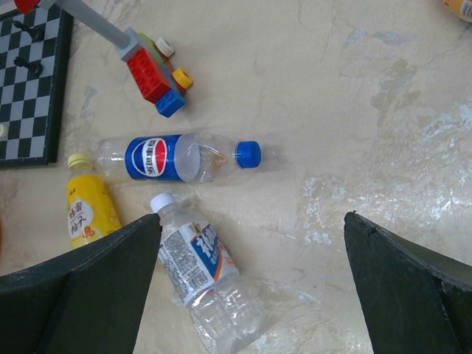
After an up-down flip of the picture, where would the yellow bottle located at (94, 220) sit relative to the blue-labelled bottle located at (193, 158): right or left?
left

Of the blue-labelled bottle located at (193, 158) or the yellow bottle located at (94, 220), which one would someone be wrong to call the one on the right in this photo?
the yellow bottle

In OpenGL-style texture coordinates with v = 0 at the bottom of the image, which has the smaller v, the yellow bottle located at (94, 220) or the blue-labelled bottle located at (193, 158)?
the yellow bottle

Left or right: which direction should I push the chessboard located at (7, 97) to widen its gap from the photo's centre line?
left

For the sentence 'the blue-labelled bottle located at (193, 158) is ___ than the blue cap located at (248, 147)', which word would give a wrong statement, bigger or smaller?
smaller

